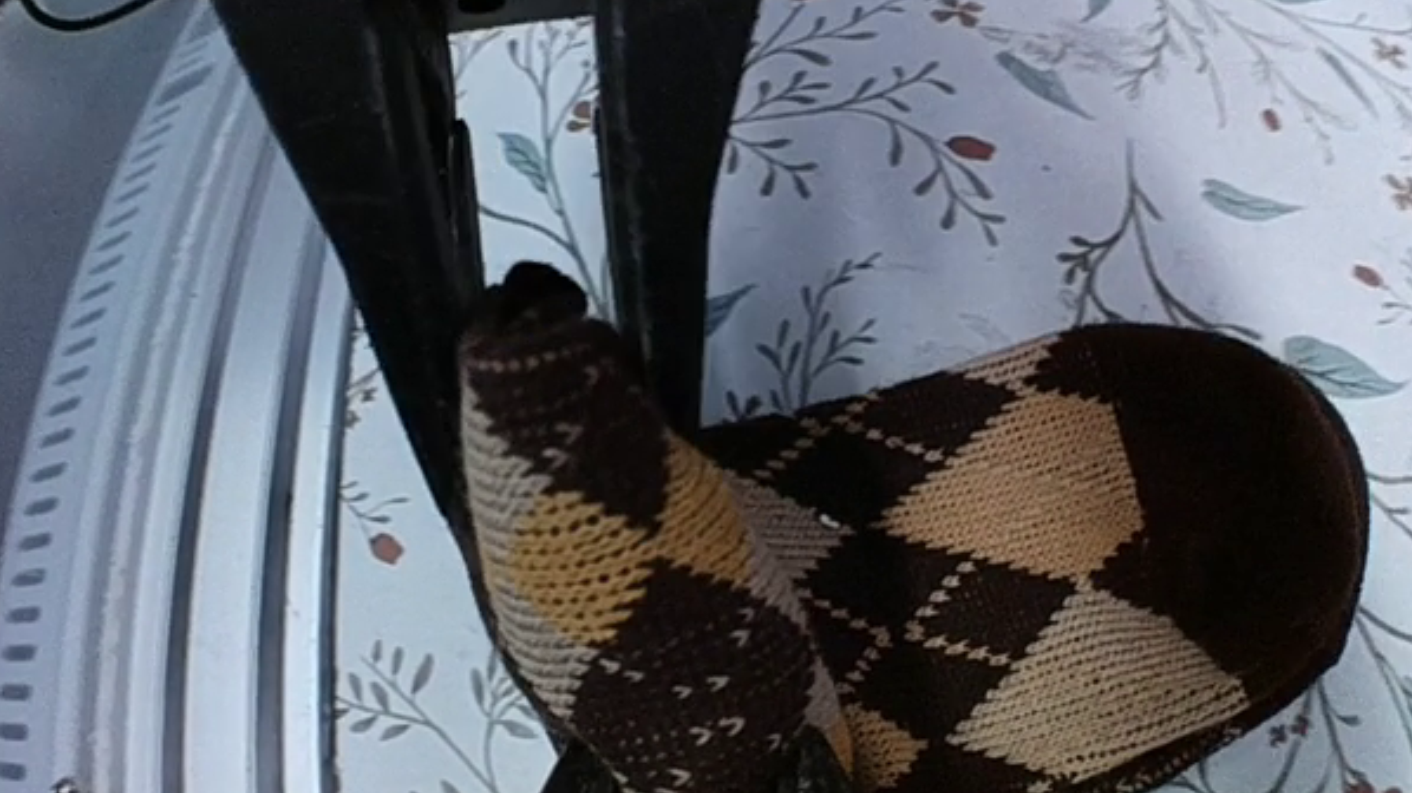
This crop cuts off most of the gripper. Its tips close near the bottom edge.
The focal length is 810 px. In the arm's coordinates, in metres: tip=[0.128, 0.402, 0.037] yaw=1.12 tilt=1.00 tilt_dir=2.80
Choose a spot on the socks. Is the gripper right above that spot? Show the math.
Socks: pixel (707, 617)
Going straight down, the gripper lands at: (733, 768)
Gap right in the image ≈ 0.006 m, ignoring height (the point only appears left of the landing spot because of the viewpoint)
Gap up in the image ≈ 0.012 m
Image right, in the arm's axes = (cos(yaw), sin(yaw)) = (cos(1.12), sin(1.12)) = (0.436, 0.900)
Image up, in the arm's axes = (-sin(yaw), cos(yaw)) = (-0.900, 0.436)
Move = gap right × image right + gap up × image up = 0.006 × (0.436, 0.900) + 0.012 × (-0.900, 0.436) = (-0.008, 0.011) m
Goal = tip + move = (0.128, 0.402) + (-0.008, 0.011) = (0.120, 0.413) m
Length of the move = √((-0.008)² + 0.011²) = 0.014 m
Lined up (within 0.02 m)? 0.014 < 0.02, so yes
